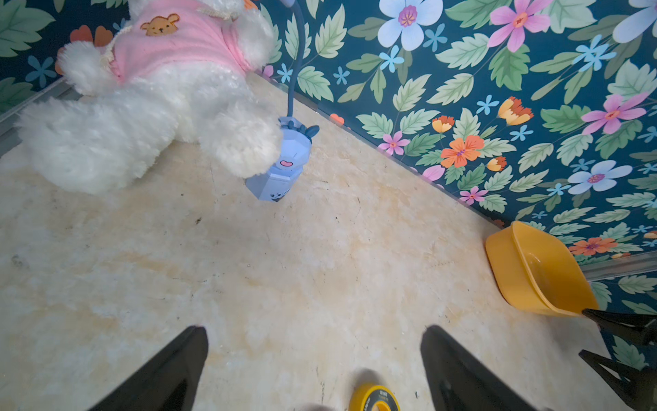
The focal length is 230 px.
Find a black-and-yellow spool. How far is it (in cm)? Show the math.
Location: (373, 398)
Edges: (351, 397), (395, 397)
Apparent size = 395 − 351 = 44 px
True size ≈ 4.8 cm
Distance from the camera = focal length × true size ÷ apparent size = 230 × 4.8 ÷ 44 = 25.1 cm
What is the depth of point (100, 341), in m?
0.179
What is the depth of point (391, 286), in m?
0.336
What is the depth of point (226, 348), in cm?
21.4
